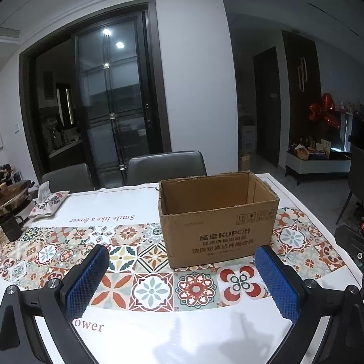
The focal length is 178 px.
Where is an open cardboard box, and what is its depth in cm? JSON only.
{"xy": [217, 227], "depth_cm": 31.9}
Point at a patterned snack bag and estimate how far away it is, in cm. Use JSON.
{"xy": [49, 202], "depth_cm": 61.6}
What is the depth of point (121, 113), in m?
1.41
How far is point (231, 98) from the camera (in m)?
1.28
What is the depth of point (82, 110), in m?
1.35
